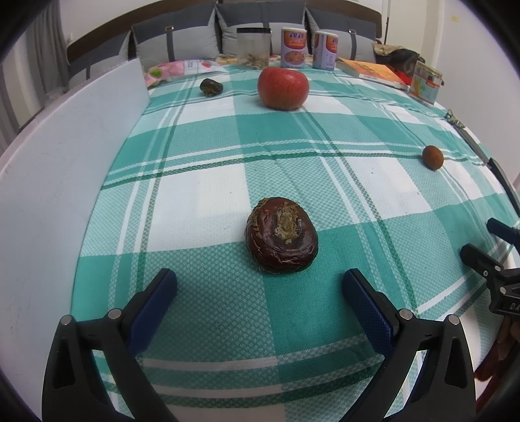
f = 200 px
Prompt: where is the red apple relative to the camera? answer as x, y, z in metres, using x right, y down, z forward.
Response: (0.030, -0.151, 0.205)

